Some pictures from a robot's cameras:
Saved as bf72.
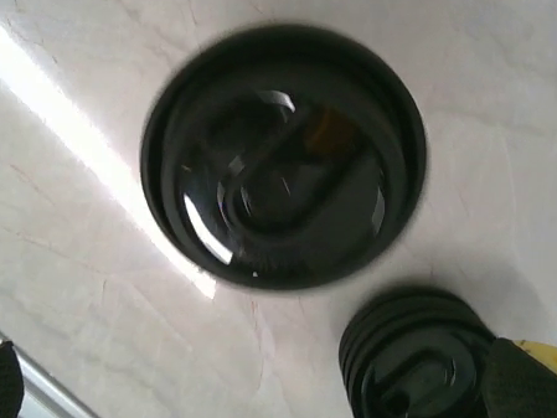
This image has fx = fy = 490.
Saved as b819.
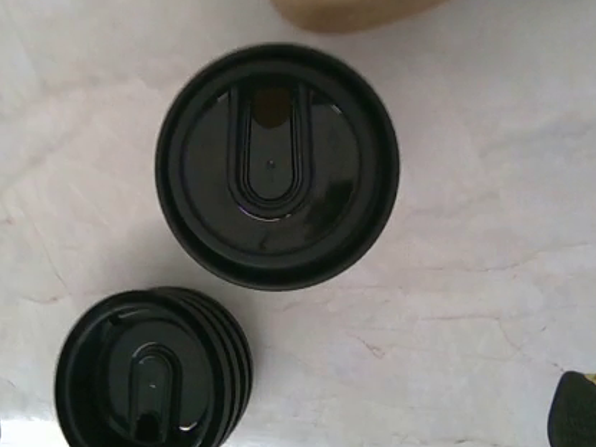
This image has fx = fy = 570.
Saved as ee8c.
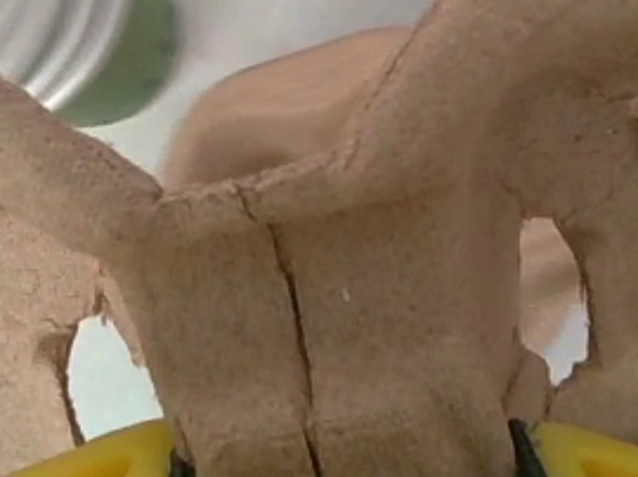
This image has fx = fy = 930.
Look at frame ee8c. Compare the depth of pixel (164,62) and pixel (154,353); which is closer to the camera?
Pixel (154,353)
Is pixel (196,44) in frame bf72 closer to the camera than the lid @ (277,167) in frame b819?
No
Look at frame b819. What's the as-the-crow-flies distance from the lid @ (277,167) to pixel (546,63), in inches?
7.3 inches
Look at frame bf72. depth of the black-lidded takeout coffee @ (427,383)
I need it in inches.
11.3 inches
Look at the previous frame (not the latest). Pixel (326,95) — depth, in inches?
7.4 inches
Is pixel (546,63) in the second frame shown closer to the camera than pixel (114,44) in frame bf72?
No
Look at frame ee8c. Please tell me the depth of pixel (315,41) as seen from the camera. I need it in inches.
13.4 inches
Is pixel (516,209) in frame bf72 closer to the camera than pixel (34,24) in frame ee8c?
No
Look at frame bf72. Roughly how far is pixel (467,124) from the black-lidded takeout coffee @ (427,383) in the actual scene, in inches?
5.8 inches
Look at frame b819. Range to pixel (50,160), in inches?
12.7 inches
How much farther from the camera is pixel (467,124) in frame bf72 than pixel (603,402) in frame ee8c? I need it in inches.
6.1 inches
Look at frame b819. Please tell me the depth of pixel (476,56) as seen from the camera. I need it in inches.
11.9 inches
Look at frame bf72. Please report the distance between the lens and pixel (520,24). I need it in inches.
9.7 inches
